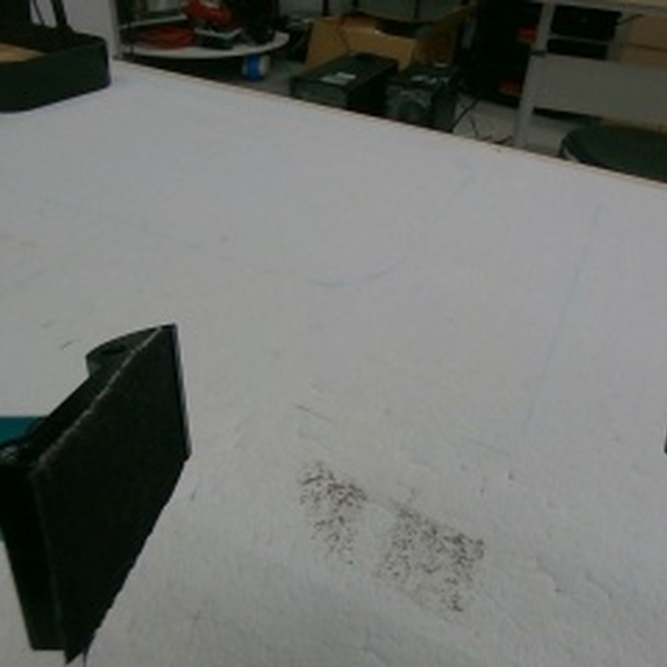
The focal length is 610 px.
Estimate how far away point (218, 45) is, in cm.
266.2
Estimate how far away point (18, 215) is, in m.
0.268
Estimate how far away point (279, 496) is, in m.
0.158
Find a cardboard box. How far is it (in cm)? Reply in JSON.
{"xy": [409, 43], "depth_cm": 240.0}
